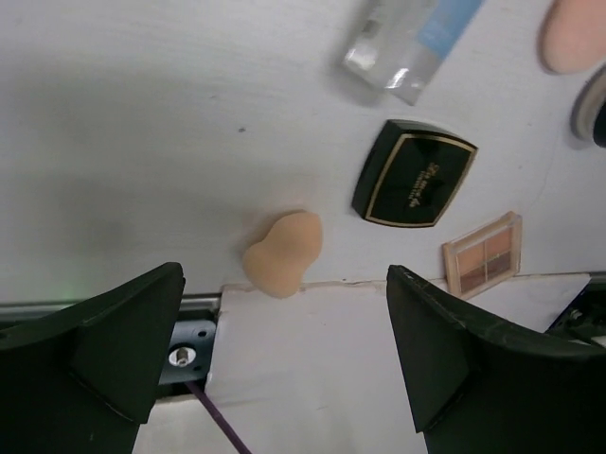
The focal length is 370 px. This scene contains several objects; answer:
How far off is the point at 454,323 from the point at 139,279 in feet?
0.315

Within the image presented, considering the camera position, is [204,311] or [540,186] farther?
[540,186]

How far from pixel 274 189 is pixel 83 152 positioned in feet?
0.335

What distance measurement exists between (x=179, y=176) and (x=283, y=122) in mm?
64

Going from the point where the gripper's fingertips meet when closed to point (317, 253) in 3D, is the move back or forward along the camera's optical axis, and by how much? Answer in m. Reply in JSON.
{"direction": "forward", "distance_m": 0.081}

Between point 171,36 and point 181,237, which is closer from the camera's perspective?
point 171,36

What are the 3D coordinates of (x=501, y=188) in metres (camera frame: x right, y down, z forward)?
(0.159, -0.033, 0.286)

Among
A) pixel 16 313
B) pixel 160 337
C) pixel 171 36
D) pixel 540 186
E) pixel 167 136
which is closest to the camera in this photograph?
pixel 160 337

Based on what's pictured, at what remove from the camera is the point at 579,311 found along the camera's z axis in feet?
1.423

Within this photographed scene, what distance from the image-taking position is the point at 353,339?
0.338 m

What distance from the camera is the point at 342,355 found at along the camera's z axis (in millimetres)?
348

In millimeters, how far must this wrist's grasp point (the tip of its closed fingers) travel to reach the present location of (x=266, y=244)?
78

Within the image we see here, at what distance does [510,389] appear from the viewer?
6.2 cm

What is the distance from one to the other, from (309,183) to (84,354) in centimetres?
16.7

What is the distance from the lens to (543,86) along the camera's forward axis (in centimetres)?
24.1

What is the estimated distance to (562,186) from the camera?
308 millimetres

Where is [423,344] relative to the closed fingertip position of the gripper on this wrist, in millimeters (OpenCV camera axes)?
(42, 16, -44)

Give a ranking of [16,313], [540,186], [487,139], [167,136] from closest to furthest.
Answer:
[167,136]
[16,313]
[487,139]
[540,186]

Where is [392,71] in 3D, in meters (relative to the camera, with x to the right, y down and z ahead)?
(0.044, -0.072, 0.168)

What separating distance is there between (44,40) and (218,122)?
7.9cm

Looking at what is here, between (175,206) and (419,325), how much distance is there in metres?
0.153

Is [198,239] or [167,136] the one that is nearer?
[167,136]

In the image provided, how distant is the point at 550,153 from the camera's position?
0.280m

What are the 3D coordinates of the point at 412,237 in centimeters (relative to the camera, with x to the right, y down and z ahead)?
(9.0, 0.6, 28.7)

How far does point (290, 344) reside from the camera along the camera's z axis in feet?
1.033

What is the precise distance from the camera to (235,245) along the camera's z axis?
9.47 inches

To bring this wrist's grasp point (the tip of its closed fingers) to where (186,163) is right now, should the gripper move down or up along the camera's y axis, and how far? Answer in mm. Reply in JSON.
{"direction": "up", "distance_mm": 53}
